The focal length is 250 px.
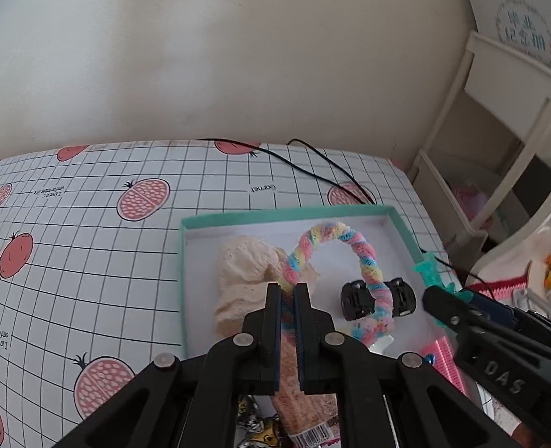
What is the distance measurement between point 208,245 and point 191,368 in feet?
0.572

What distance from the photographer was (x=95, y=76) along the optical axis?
29.2 cm

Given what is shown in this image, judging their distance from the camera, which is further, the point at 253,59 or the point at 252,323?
the point at 253,59

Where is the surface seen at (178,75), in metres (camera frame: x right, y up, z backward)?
(-0.155, 0.236, -0.328)

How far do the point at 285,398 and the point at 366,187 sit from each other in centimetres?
28.9

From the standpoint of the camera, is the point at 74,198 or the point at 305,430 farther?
the point at 74,198

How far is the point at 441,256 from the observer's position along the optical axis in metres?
0.269

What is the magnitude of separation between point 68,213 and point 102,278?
0.118 metres

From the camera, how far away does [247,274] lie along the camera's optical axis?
185 mm

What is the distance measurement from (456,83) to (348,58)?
0.207 meters

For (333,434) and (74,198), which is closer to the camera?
(333,434)

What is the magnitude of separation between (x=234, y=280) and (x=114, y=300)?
0.387 feet

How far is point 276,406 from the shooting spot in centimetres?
12.0

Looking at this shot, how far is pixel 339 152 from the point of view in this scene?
1.228 feet

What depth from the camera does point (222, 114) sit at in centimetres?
39.2

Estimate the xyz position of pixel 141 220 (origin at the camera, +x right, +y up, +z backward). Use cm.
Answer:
(-14.5, 0.4, -24.6)

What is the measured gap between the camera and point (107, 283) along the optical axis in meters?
0.195

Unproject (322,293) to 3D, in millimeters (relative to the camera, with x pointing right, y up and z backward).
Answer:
(42, -62, -218)

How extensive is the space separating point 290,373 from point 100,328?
0.166 meters

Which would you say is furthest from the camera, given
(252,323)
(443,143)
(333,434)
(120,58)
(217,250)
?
(443,143)

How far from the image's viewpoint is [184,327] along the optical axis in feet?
0.556

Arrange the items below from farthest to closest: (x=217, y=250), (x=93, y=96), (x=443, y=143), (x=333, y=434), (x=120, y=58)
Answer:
1. (x=443, y=143)
2. (x=93, y=96)
3. (x=120, y=58)
4. (x=217, y=250)
5. (x=333, y=434)

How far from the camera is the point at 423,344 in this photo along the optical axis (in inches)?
7.60
